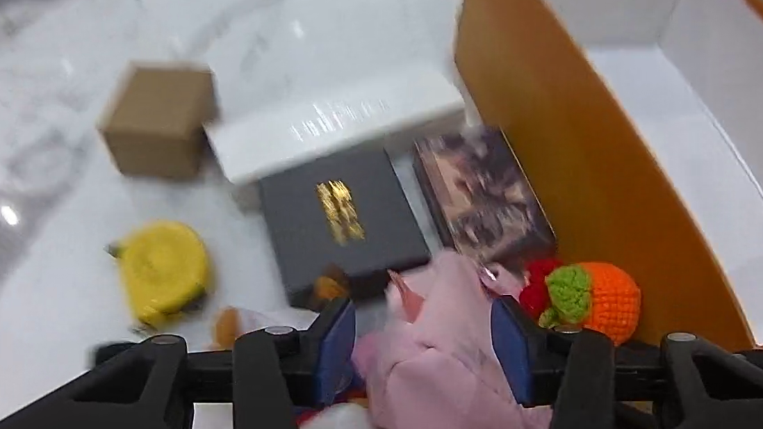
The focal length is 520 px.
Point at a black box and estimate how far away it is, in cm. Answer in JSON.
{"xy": [340, 207], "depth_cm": 23.1}
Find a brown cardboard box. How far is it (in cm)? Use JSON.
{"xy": [155, 119], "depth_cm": 23.5}
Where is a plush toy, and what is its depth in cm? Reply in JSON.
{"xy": [595, 295], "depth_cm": 18.4}
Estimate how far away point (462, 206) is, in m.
0.253
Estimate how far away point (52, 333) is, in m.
0.196
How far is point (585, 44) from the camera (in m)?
0.393
